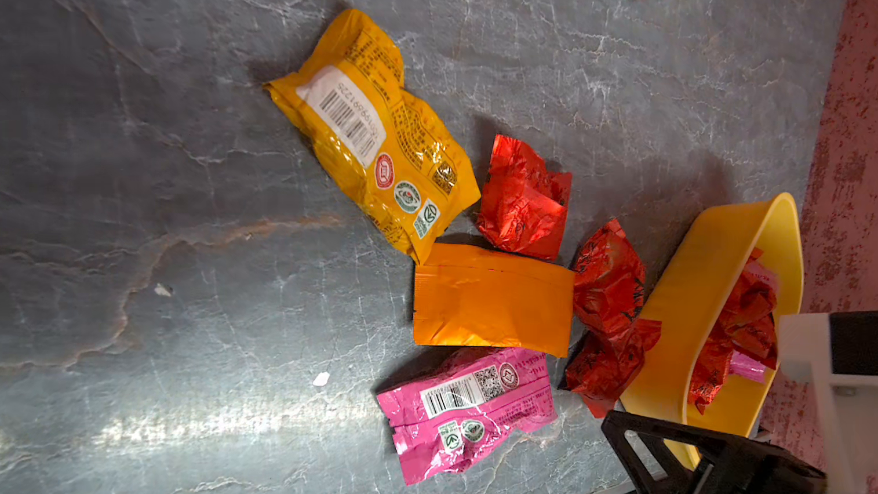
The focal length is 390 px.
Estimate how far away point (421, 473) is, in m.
0.221
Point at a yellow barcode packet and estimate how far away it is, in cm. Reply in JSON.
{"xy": [392, 157], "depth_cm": 18.1}
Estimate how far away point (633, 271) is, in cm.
29.0
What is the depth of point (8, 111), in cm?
12.9
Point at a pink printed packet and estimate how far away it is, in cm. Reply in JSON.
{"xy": [454, 413], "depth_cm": 21.8}
